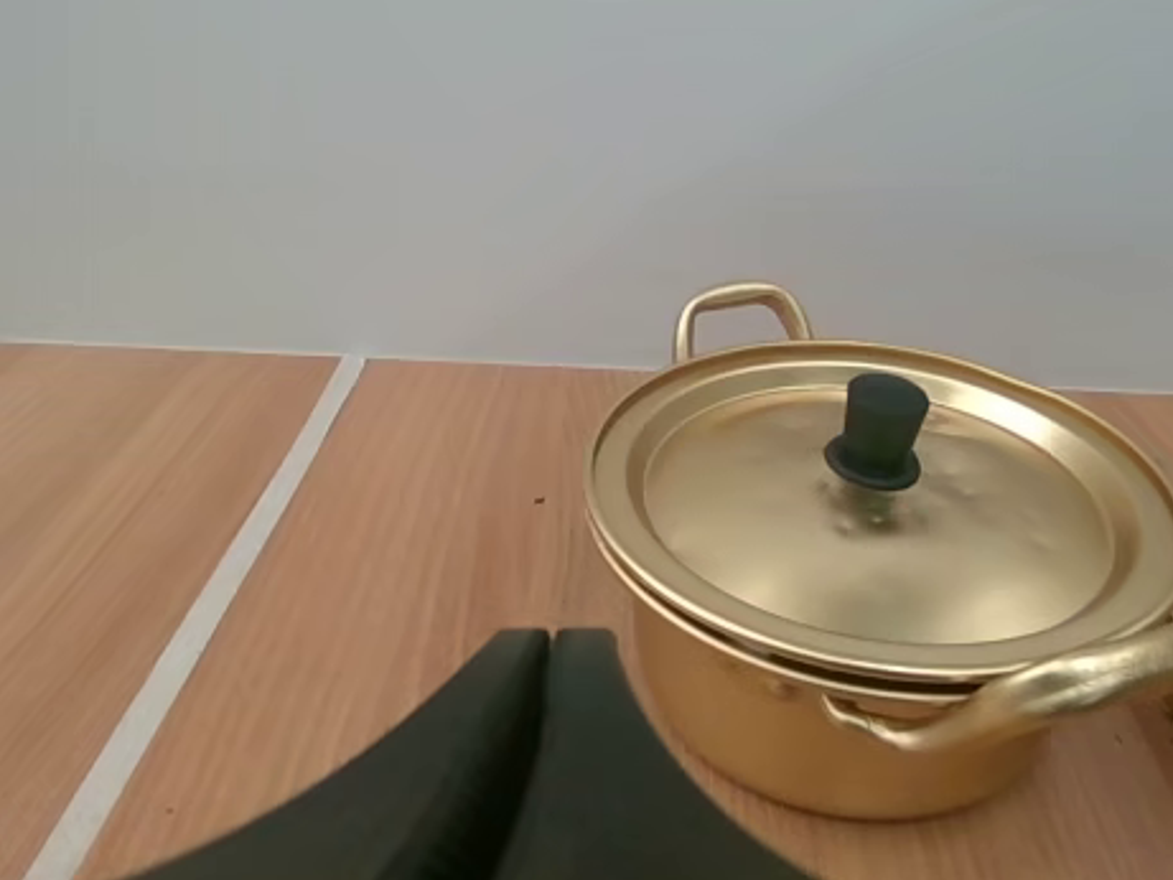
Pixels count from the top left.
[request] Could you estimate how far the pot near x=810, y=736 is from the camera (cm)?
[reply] 24.6 centimeters.
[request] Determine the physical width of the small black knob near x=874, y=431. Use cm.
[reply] 2.0 centimeters.
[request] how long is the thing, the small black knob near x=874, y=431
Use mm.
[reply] 32 millimeters.
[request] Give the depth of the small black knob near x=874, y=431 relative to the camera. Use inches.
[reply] 10.7 inches.
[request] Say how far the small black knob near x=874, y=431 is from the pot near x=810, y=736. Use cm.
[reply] 8.3 centimeters.
